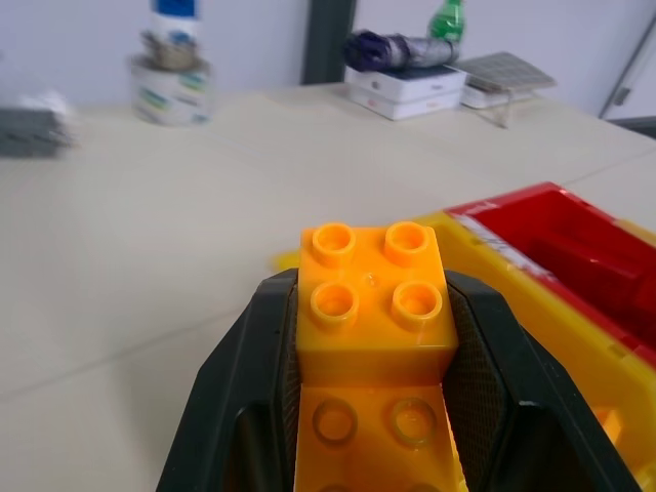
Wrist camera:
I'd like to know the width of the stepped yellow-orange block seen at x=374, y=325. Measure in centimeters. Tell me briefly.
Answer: About 3.1 cm across.
